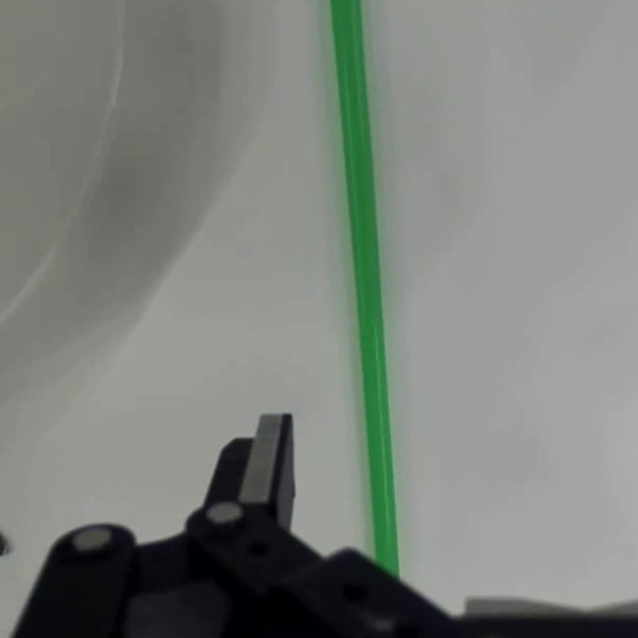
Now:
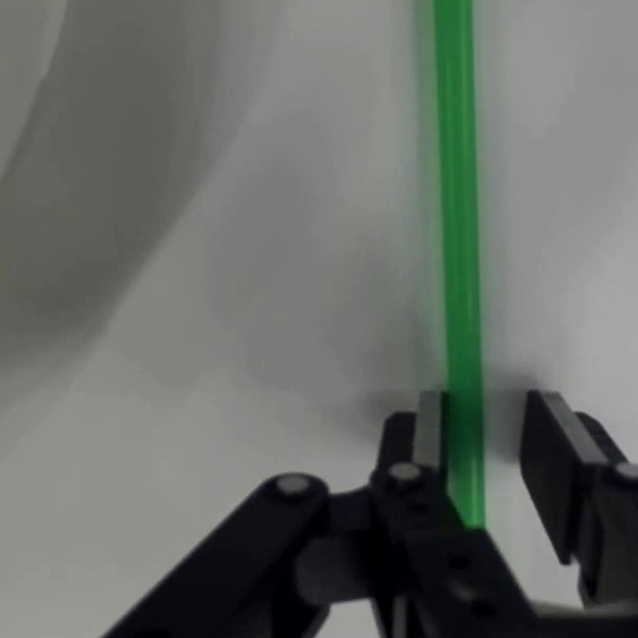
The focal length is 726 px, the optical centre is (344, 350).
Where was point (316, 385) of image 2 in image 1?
[295, 348]
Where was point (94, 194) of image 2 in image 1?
[139, 213]
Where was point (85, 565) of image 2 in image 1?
[133, 475]
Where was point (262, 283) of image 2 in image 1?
[255, 275]
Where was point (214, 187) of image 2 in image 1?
[221, 207]
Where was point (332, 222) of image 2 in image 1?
[303, 231]
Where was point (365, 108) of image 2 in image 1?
[324, 153]
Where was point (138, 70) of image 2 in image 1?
[168, 129]
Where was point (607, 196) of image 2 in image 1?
[502, 213]
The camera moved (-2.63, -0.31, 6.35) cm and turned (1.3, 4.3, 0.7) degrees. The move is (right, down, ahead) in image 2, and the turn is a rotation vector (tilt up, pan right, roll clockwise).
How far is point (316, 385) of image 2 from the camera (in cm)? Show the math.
Match in image 1: (295, 348)
Lens distortion: small
Corrected for the turn = (295, 348) rotated by (-1.3, -4.3, -0.7) degrees = (240, 365)
Shift in x = 240 - 316 = -76 px
Pixels from centre = 240 - 344 = -104 px
Depth = (focal length * move right - pixels from centre * move ahead) / shift = (726 * (-2.63) - (-104) * 6.35) / (-76) = (-1909.38 - (-660.4)) / (-76) = -1248.98 / (-76) = 16.4 cm
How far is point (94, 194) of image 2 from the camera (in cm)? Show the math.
Match in image 1: (139, 213)
Lens distortion: small
Corrected for the turn = (139, 213) rotated by (-1.3, -4.3, -0.7) degrees = (78, 230)
Shift in y = 230 - 194 = 36 px
Pixels from centre = 230 - 350 = -120 px
Depth = (focal length * move down - pixels from centre * move ahead) / shift = (726 * (-0.31) - (-120) * 6.35) / 36 = (-225.06 - (-762)) / 36 = 536.94 / 36 = 14.9 cm
